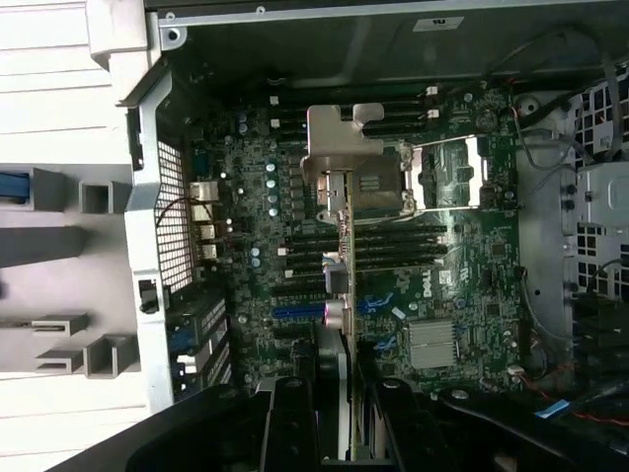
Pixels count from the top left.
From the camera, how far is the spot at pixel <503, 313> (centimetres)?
Looks like 37.7 centimetres.
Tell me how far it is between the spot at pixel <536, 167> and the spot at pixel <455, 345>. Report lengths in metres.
I'd say 0.181 metres.
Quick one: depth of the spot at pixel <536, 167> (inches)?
That's 13.9 inches.
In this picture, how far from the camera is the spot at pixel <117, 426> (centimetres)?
Depth: 38.9 centimetres.
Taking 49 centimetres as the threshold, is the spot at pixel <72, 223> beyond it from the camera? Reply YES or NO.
NO.
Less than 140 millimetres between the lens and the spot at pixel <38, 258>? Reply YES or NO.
NO.
